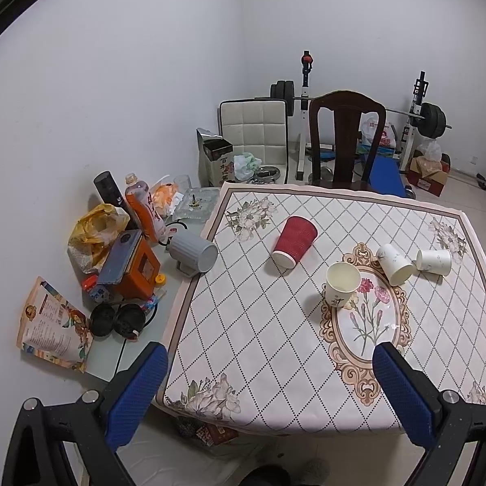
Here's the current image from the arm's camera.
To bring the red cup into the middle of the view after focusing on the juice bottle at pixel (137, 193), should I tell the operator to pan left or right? right
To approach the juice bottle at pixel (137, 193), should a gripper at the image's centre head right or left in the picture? left
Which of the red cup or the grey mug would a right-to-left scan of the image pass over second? the grey mug
